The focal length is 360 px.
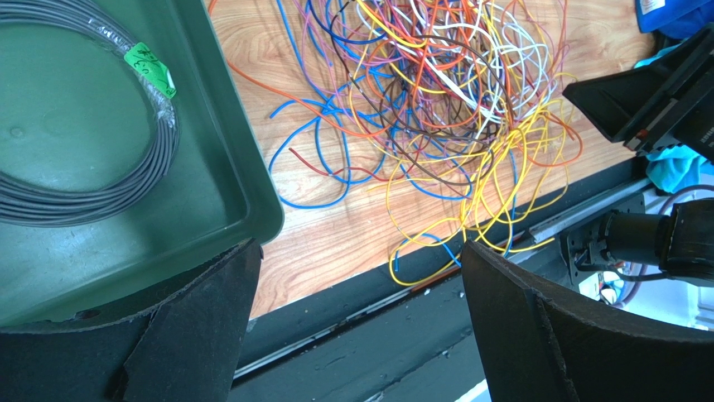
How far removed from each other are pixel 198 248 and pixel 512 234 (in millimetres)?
316

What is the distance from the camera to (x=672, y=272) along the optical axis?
0.387 m

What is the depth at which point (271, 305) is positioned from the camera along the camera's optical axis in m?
0.255

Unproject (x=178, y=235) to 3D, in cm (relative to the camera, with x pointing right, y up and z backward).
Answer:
(-11.3, -1.9, -22.2)

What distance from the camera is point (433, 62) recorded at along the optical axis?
27.9cm

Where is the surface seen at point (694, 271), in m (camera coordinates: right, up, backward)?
(0.338, -0.068, -0.364)

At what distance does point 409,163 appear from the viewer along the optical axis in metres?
0.309

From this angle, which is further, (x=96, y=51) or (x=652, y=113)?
(x=652, y=113)

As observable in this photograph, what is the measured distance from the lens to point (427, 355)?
12.91 inches

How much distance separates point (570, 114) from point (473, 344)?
29.4 centimetres

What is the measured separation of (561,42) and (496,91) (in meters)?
0.189

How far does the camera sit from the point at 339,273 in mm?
281

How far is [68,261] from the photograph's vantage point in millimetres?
195

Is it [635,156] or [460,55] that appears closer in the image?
[460,55]

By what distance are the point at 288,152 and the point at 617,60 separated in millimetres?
486

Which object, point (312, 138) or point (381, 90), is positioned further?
point (381, 90)

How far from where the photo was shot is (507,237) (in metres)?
0.388

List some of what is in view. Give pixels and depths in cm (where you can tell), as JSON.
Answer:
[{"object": "green tray", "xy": [226, 167], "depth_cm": 23.4}, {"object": "coiled grey cable", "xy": [159, 151]}, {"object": "cables", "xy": [435, 92]}]
